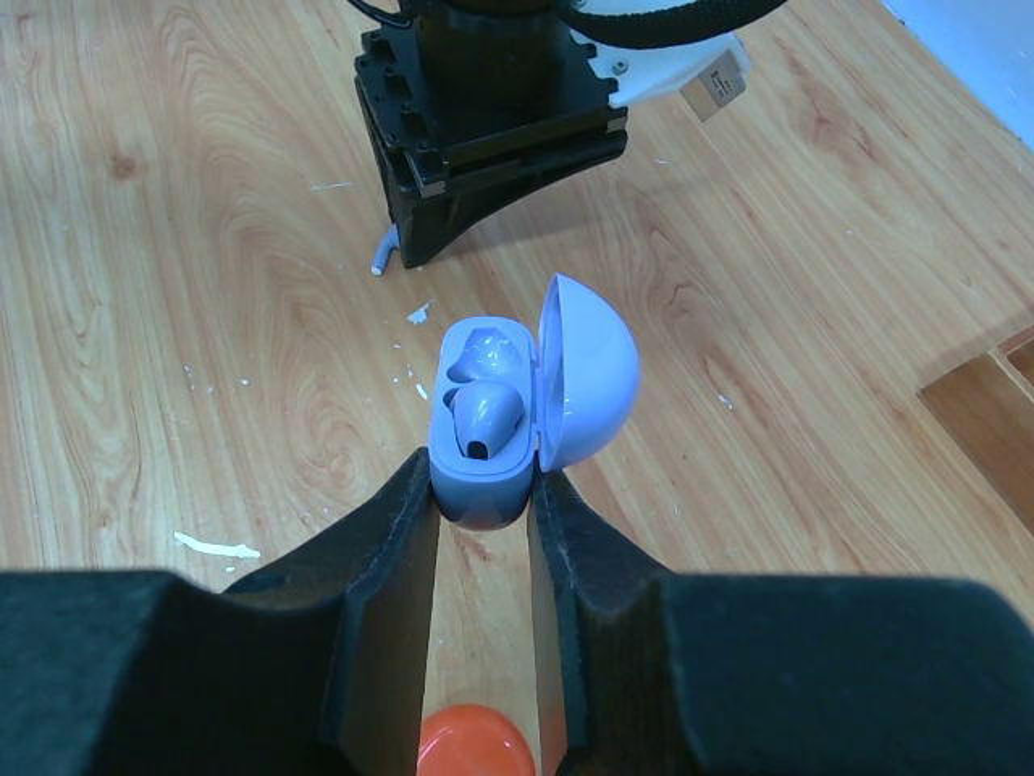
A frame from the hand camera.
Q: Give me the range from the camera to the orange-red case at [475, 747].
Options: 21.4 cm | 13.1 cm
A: 21.4 cm
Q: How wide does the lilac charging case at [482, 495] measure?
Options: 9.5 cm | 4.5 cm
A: 4.5 cm
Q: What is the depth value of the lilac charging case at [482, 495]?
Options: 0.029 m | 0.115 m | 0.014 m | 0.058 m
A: 0.115 m
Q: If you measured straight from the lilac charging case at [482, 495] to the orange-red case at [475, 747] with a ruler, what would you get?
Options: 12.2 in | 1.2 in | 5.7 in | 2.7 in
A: 5.7 in
